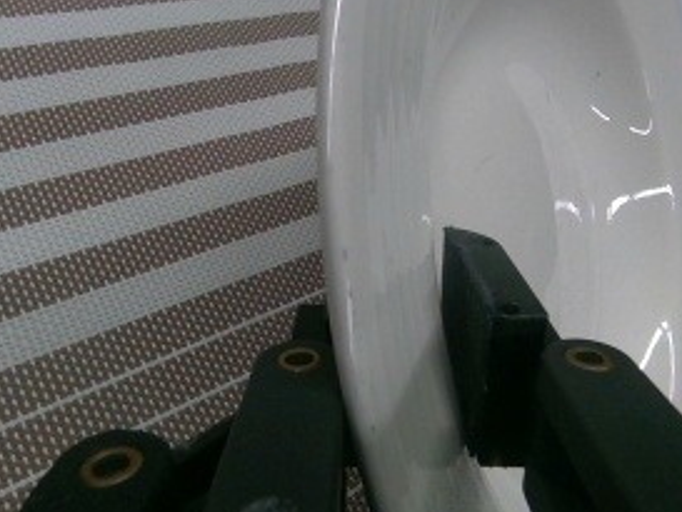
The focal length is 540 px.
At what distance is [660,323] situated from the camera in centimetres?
18.3

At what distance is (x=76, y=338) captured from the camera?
129 mm

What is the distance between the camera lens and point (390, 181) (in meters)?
0.08

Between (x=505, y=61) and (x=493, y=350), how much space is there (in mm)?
110

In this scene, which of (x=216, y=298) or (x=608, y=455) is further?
(x=216, y=298)

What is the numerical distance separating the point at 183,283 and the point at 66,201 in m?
0.04

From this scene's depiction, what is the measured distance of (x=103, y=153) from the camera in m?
0.15

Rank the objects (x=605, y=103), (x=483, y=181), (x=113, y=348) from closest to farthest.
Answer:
(x=113, y=348)
(x=483, y=181)
(x=605, y=103)

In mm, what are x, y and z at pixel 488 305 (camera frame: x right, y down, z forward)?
(21, 7, 75)

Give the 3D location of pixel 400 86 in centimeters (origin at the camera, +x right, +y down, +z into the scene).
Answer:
(0.9, -2.5, 8.0)

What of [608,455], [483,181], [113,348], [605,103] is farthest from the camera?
[605,103]

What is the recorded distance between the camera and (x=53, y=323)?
0.424 ft

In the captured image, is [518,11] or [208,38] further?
[208,38]

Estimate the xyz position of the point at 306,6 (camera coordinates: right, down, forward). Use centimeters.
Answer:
(-1.3, -9.7, 21.1)

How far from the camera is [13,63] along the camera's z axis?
0.515 ft

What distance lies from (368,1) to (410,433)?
61 mm

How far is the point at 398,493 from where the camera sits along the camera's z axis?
70mm

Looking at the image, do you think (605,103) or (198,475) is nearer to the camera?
(198,475)

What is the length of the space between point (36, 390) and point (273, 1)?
0.16 metres

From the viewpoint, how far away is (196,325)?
14.0cm

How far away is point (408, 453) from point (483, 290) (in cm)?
2.5

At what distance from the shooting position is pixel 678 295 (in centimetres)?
18.5

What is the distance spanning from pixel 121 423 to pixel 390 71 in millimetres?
98
